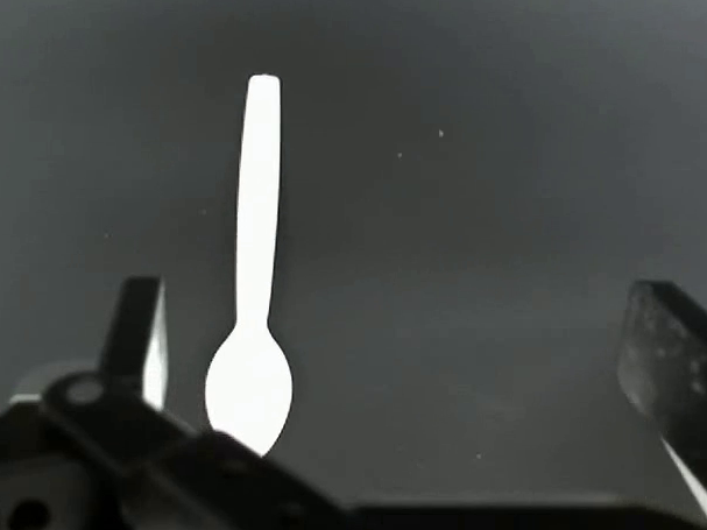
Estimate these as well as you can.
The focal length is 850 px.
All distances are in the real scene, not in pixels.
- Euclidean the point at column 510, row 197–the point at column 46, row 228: 16.8 cm.
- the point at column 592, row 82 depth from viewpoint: 29.9 cm.
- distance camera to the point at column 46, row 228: 29.9 cm.
